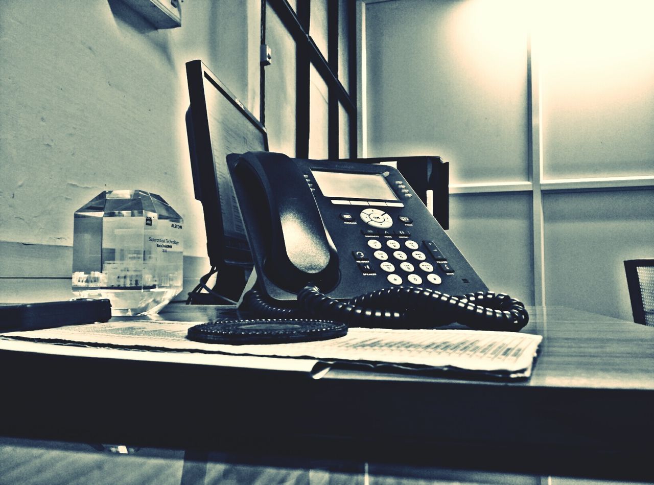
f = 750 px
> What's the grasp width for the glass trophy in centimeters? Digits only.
9.8
